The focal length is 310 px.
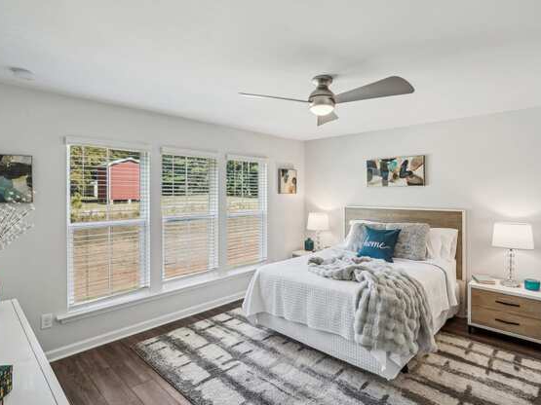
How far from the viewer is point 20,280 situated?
8.75 feet

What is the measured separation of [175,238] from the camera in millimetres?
3773

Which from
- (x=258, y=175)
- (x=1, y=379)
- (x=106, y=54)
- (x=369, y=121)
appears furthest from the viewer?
(x=258, y=175)

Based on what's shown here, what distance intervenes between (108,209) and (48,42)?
1.72 meters

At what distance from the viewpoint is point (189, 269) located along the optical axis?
154 inches

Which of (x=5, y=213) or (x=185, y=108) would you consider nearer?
(x=5, y=213)

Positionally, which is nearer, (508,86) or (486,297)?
(508,86)

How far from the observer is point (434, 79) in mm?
2481

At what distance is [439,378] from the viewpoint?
2457mm

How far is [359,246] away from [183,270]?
219 cm

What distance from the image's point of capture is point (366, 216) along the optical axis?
4.57 metres

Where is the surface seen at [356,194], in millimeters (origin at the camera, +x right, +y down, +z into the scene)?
(1315, -126, 4743)

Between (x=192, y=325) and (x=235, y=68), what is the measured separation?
2734 mm

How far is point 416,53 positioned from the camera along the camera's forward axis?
2012mm

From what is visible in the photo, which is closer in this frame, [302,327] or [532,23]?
[532,23]

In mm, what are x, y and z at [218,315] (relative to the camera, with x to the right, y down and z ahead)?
(-622, 1373, 3767)

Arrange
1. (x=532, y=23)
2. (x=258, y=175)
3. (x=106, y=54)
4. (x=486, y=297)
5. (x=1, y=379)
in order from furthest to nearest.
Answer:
1. (x=258, y=175)
2. (x=486, y=297)
3. (x=106, y=54)
4. (x=532, y=23)
5. (x=1, y=379)

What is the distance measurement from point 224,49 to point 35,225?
224 cm

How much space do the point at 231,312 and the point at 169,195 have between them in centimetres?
163

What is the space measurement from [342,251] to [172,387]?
2.37m

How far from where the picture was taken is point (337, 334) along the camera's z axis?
256 centimetres

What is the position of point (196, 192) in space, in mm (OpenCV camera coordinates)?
(-935, -129, 3948)

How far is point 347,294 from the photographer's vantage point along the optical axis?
2.54 m
